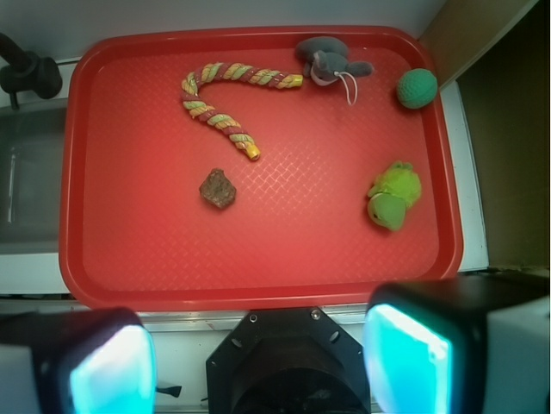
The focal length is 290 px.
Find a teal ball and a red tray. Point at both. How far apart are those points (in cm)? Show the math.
Teal ball: pixel (417, 87), depth ≈ 28.6 cm
Red tray: pixel (154, 258), depth ≈ 28.8 cm
Gap in the image plane ≈ 32.4 cm
Depth gap = 28.8 - 28.6 = 0.2 cm
Total distance = √(gap in the image plane² + depth gap²) = √(32.4² + 0.2²) = 32.4 cm
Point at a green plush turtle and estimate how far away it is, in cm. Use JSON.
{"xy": [394, 194], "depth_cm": 27.2}
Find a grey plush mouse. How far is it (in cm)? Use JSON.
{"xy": [331, 61], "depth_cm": 27.4}
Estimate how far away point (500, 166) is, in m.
0.27
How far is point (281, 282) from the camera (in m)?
0.29
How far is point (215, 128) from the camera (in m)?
0.30
